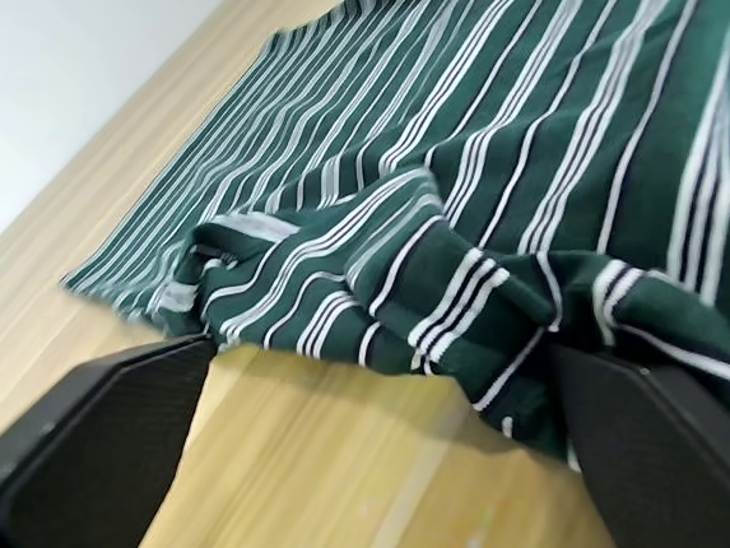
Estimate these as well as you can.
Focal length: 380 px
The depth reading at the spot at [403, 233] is 11 cm.
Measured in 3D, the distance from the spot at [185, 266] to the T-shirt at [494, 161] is 14 cm.
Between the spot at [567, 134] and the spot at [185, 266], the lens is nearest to the spot at [567, 134].
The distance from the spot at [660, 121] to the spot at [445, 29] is 17 cm.
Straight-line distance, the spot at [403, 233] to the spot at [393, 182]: 5 cm.
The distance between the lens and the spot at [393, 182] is 15 cm.
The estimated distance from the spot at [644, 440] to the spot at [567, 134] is 10 cm.
